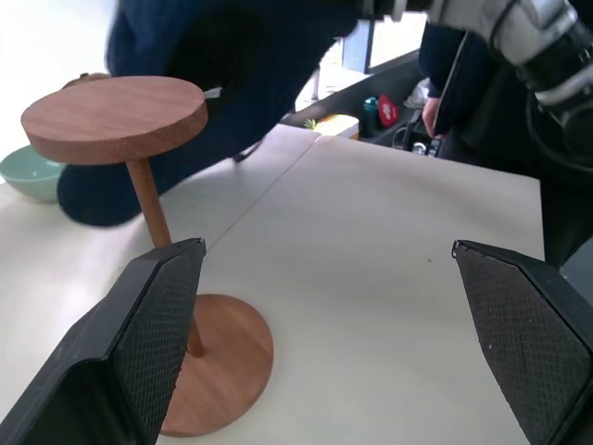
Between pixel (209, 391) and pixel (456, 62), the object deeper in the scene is pixel (456, 62).
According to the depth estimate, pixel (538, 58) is 32.3 centimetres from the camera.
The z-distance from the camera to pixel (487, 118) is 72.6 centimetres.
